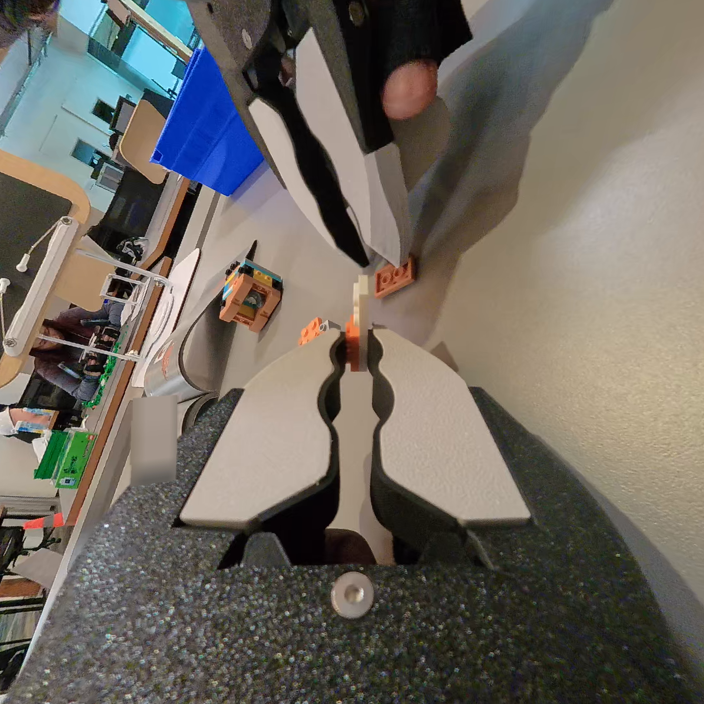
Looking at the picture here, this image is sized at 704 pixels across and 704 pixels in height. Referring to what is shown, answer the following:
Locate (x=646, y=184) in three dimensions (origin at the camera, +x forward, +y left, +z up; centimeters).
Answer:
(10.8, -9.1, 5.2)

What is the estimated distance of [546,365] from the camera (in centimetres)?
11.3

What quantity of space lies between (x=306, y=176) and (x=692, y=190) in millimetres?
146

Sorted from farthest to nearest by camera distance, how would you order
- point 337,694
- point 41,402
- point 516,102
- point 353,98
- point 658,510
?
point 41,402
point 516,102
point 353,98
point 658,510
point 337,694

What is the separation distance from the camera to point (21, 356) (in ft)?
1.616

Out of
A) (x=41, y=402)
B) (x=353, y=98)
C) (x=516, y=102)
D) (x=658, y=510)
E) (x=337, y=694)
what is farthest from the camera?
(x=41, y=402)

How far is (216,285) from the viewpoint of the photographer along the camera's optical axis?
384 millimetres

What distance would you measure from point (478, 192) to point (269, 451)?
0.481 ft

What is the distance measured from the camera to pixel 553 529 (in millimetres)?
61

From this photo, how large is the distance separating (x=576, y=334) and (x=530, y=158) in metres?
0.081

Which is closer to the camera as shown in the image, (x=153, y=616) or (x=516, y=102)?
(x=153, y=616)

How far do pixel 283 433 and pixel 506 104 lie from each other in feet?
0.594

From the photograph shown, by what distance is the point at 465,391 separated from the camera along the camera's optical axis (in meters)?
0.093

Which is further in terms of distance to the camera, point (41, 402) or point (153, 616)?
point (41, 402)

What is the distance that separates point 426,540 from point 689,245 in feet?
0.346

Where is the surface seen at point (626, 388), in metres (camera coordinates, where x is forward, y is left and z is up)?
(0.095, -0.075, -0.010)

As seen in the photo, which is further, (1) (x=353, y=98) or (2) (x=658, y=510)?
(1) (x=353, y=98)

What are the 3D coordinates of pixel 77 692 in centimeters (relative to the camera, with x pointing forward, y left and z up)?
(4.1, 3.3, -4.0)

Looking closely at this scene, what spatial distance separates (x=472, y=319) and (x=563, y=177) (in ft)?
0.201

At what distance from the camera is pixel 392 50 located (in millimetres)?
118

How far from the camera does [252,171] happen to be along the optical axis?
0.469 m

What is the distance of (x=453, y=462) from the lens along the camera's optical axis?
7.4cm

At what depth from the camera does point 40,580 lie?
3134 millimetres
